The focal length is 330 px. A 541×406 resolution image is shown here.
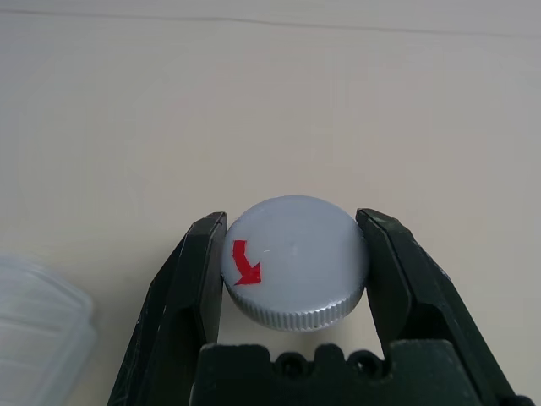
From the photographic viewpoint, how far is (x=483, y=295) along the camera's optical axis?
0.157m

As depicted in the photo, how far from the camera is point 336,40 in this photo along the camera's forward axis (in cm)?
35.8

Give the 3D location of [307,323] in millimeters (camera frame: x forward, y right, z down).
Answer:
(98, 12, 36)

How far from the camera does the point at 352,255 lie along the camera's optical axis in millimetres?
108

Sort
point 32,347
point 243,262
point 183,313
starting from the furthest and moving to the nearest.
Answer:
point 32,347 > point 243,262 > point 183,313

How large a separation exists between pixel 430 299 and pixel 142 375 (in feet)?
0.214

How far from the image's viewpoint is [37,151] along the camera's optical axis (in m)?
0.253

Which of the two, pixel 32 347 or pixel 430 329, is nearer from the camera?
pixel 430 329

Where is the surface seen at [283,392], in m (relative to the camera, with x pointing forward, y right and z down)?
(0.056, 0.003, 0.032)

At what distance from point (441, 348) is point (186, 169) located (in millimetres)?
196

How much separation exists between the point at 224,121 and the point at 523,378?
234mm

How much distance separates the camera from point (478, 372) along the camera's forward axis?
6.3 cm

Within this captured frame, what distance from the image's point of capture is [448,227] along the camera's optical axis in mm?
184

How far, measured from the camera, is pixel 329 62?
0.325 meters

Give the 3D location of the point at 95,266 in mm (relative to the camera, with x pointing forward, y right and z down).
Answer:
(177, -91, 34)

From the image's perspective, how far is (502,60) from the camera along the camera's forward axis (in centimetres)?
31.0

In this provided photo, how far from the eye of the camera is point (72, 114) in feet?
0.939

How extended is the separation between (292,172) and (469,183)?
110 millimetres

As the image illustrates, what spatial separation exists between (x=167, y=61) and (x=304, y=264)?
1.033 feet

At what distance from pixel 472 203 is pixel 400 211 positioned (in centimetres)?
4.3

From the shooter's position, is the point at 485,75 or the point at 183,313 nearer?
the point at 183,313

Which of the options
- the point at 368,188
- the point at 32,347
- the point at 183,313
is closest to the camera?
the point at 183,313

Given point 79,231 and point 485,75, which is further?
point 485,75
